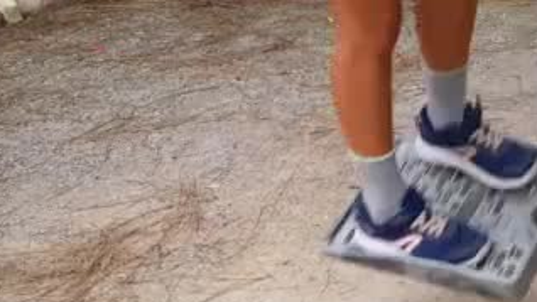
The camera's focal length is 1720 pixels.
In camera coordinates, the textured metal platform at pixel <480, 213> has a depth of 3.25 m.
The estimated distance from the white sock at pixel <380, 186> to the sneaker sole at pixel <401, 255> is 0.15 m.
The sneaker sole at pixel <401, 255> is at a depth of 3.08 m.
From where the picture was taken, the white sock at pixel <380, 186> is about 3.15 m away.
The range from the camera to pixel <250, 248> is 3.69 m.
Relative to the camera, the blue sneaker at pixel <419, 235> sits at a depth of 3.13 m.
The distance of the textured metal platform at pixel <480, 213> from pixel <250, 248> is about 0.65 m.
